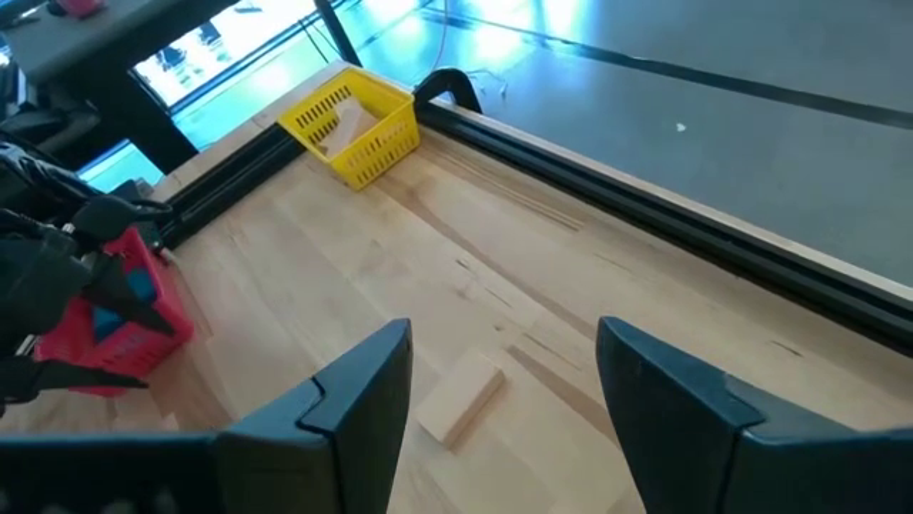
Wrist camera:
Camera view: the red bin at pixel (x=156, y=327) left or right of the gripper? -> left
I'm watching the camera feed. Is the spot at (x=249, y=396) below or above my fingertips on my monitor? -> below
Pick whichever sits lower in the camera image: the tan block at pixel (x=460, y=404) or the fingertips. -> the tan block at pixel (x=460, y=404)
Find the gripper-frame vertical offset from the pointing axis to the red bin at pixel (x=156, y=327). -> 139 mm down
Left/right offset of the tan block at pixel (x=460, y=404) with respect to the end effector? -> 14 mm to the left
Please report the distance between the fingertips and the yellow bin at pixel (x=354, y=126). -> about 420 mm
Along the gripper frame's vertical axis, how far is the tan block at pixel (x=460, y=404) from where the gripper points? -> 136 mm down
